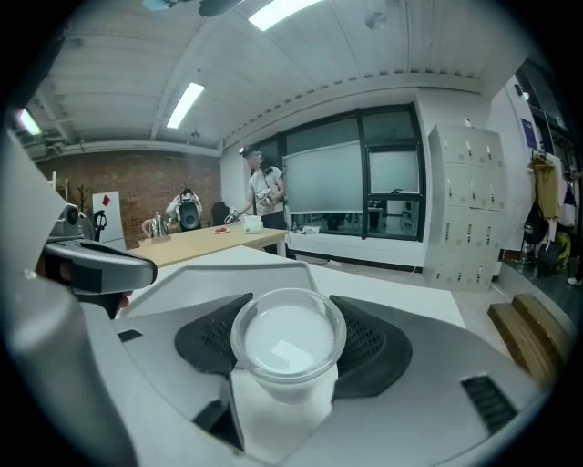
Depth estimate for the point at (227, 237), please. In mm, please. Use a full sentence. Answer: The distance from the camera to the point at (227, 237) is 935 millimetres.
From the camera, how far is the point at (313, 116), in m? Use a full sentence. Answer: In camera coordinates, the point at (313, 116) has a depth of 2.151 metres.
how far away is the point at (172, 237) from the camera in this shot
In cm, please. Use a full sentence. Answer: The range from the camera to the point at (172, 237) is 101.6 centimetres.
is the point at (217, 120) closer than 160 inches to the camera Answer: Yes.
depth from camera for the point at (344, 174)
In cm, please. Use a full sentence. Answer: The distance between the lens and the point at (344, 174) is 225.5 centimetres.
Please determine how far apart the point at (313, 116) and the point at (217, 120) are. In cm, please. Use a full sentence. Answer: The vector from the point at (313, 116) to the point at (217, 120) has a length of 206.1 centimetres.
